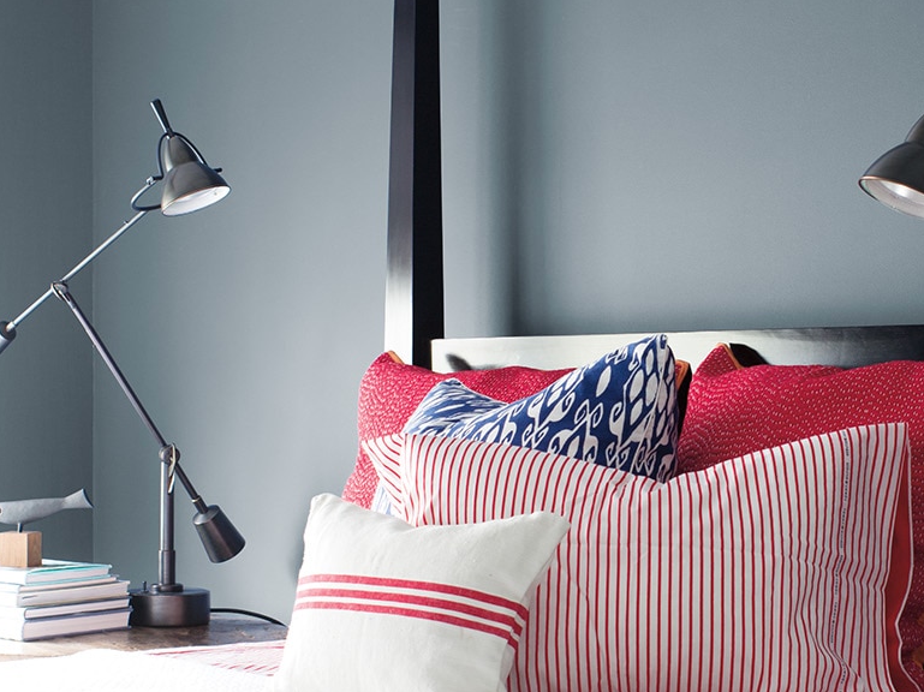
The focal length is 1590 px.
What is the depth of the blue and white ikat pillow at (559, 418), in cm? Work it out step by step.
Opposite edges: (413, 413), (676, 461)
Real span ≈ 33.4 cm
Span in the image = √((676 - 413)² + (461 - 413)²) = 267 px
Distance from the camera = focal length · real span / span in the image = 1590 · 33.4 / 267 = 198.9 cm
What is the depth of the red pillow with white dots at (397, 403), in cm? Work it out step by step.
Opposite edges: (361, 506), (565, 369)
Real span ≈ 37.8 cm
Span in the image = √((565 - 361)² + (506 - 369)²) = 246 px
Distance from the camera = focal length · real span / span in the image = 1590 · 37.8 / 246 = 244.3 cm
